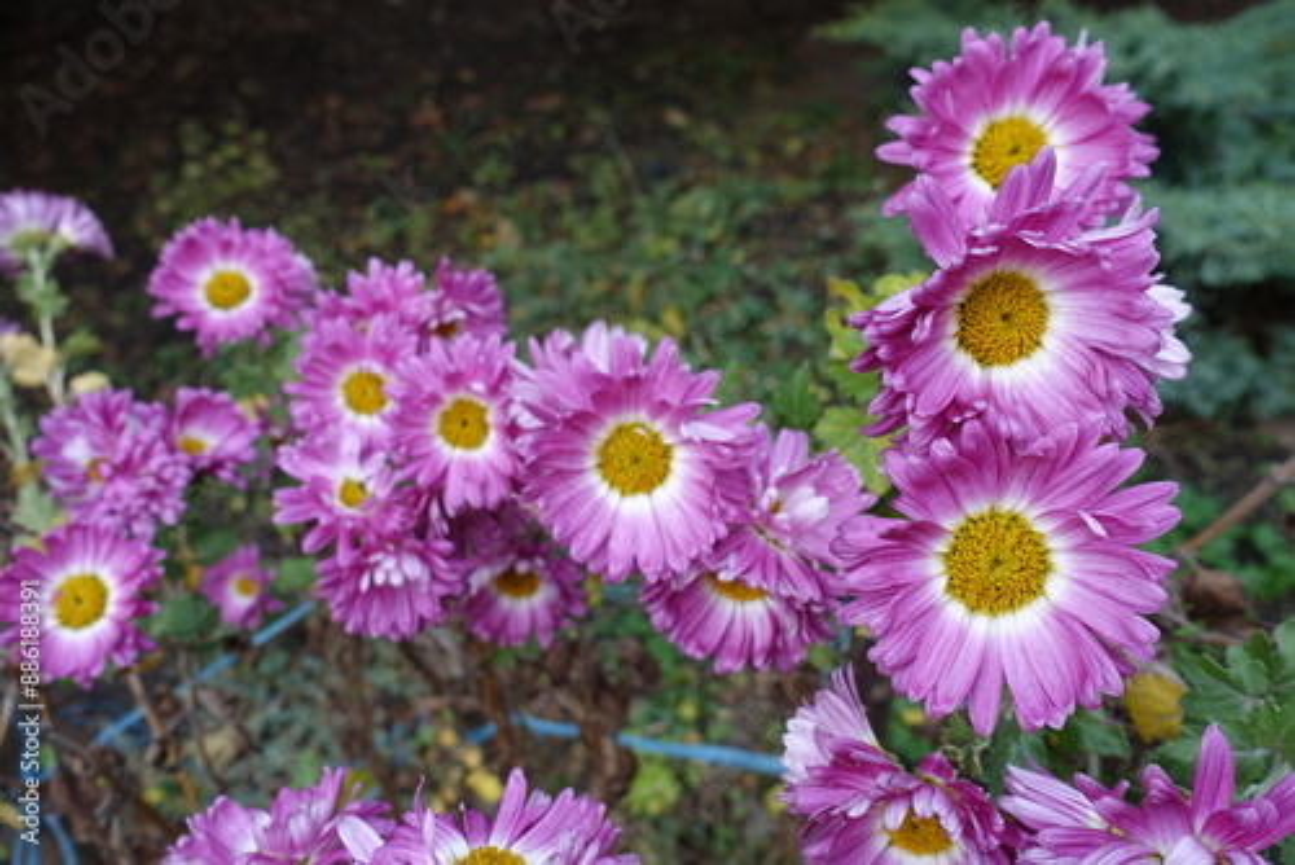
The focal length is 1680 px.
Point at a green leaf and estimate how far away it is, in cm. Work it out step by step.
Position in the image: (855, 444)
Edges: (827, 410), (889, 488)
Size in the image = sqrt((889 - 827)^2 + (488 - 410)^2) = 100 px
True size ≈ 2.1 cm
Depth = focal length * true size / size in the image = 1680 * 2.1 / 100 = 35.3 cm
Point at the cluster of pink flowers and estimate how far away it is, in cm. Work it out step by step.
Position in the image: (1019, 392)
Edges: (988, 734), (1034, 29)
Size in the image = sqrt((1034 - 988)^2 + (734 - 29)^2) = 706 px
True size ≈ 12.5 cm
Depth = focal length * true size / size in the image = 1680 * 12.5 / 706 = 29.7 cm
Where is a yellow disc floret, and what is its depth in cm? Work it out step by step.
Position in the image: (995, 563)
Edges: (949, 594), (1042, 534)
Size in the image = sqrt((1042 - 949)^2 + (594 - 534)^2) = 111 px
True size ≈ 2.0 cm
Depth = focal length * true size / size in the image = 1680 * 2.0 / 111 = 30.3 cm
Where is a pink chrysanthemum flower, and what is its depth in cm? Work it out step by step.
Position in the image: (1011, 576)
Edges: (845, 622), (1177, 516)
Size in the image = sqrt((1177 - 845)^2 + (622 - 516)^2) = 349 px
True size ≈ 6.2 cm
Depth = focal length * true size / size in the image = 1680 * 6.2 / 349 = 29.8 cm
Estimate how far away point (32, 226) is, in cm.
49.9
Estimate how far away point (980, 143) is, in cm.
35.2
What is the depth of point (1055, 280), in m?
0.295
